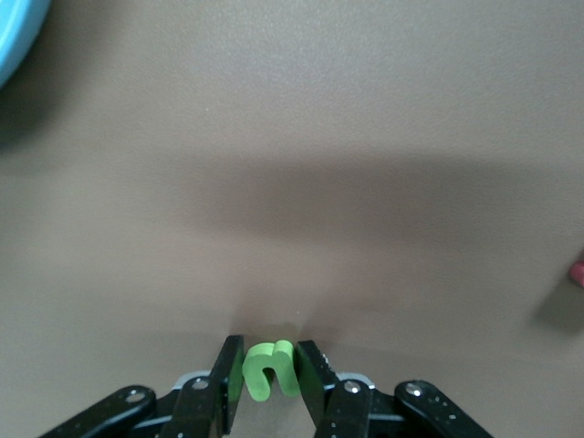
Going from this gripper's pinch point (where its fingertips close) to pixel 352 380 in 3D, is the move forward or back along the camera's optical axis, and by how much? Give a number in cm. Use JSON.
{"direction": "back", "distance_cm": 4.4}

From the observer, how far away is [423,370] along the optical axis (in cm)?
14.8

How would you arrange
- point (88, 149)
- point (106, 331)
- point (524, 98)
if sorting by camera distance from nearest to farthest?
1. point (524, 98)
2. point (88, 149)
3. point (106, 331)

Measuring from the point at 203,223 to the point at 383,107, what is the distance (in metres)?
0.079

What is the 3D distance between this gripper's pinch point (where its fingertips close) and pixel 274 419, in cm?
3.0

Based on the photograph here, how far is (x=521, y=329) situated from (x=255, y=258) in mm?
109

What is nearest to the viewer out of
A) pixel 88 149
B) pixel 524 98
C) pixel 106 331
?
pixel 524 98

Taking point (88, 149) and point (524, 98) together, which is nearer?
point (524, 98)

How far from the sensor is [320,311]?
5.73 inches

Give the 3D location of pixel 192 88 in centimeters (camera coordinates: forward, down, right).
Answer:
(12.4, -4.7, -3.6)

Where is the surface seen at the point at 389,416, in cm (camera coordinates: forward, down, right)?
(10.0, 5.5, 2.7)

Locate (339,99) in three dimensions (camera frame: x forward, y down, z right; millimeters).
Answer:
(120, -42, 15)

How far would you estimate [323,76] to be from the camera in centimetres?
11.8

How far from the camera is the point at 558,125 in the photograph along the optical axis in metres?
0.115

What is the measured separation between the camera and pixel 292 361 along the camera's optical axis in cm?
14.4

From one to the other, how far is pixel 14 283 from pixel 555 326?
0.230 metres

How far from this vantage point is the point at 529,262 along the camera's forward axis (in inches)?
5.10

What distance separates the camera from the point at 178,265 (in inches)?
5.77

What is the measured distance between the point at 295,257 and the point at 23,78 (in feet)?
0.393

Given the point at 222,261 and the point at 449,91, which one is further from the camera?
the point at 222,261

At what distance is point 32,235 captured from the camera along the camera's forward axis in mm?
150

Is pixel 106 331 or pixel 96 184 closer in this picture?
pixel 96 184

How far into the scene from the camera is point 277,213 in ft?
0.442

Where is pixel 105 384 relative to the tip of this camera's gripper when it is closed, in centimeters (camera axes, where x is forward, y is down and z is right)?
(0.7, 1.7, -8.2)

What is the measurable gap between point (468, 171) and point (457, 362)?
80mm

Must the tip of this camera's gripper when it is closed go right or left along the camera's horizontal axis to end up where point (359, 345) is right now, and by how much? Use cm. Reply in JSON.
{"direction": "right", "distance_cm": 3.8}

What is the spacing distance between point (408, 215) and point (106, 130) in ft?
0.383
